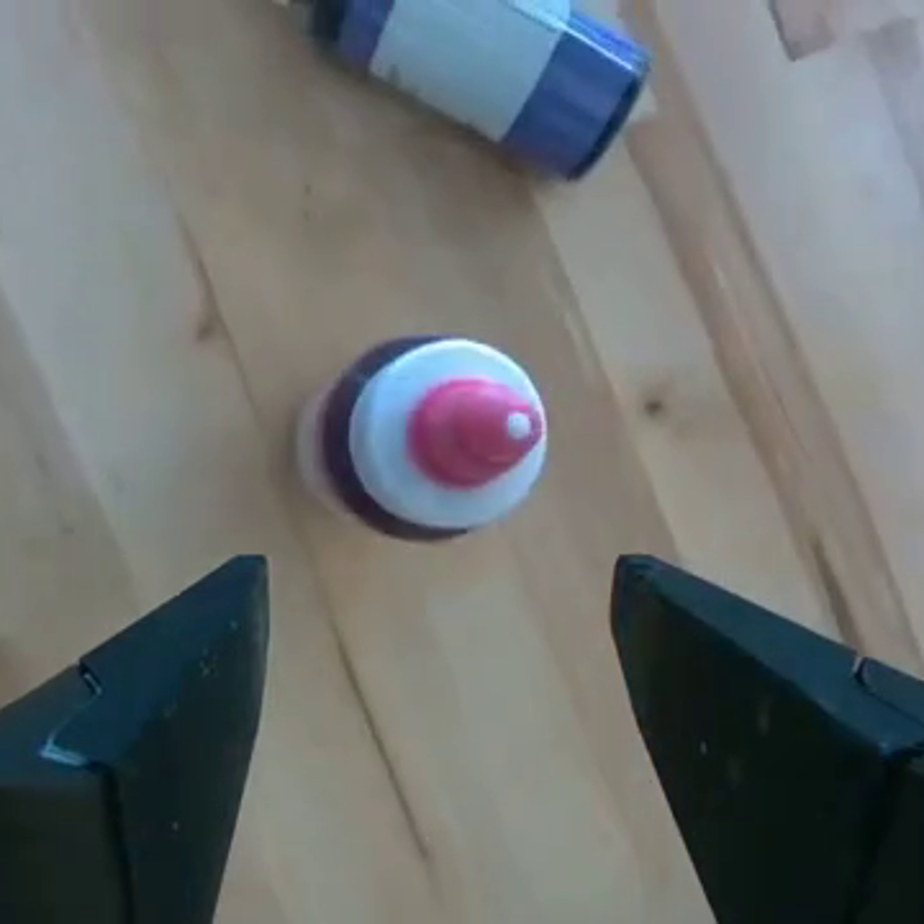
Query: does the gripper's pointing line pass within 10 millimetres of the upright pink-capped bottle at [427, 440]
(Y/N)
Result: N
